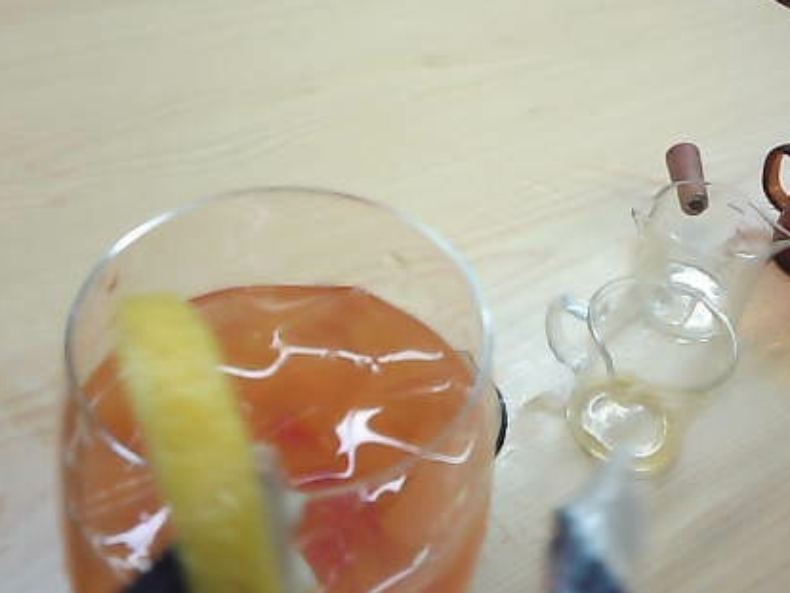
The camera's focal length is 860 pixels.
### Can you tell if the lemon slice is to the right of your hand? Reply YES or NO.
NO

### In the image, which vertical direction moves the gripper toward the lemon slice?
up

